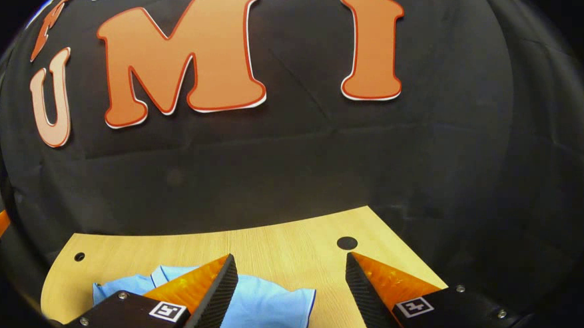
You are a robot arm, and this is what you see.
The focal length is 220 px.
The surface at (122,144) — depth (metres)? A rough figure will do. 0.38 metres
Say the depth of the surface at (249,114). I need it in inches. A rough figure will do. 16 inches
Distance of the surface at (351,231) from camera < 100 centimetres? yes
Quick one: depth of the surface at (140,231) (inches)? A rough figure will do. 21 inches
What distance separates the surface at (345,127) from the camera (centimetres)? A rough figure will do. 47 centimetres
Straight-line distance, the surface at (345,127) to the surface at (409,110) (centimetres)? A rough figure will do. 19 centimetres
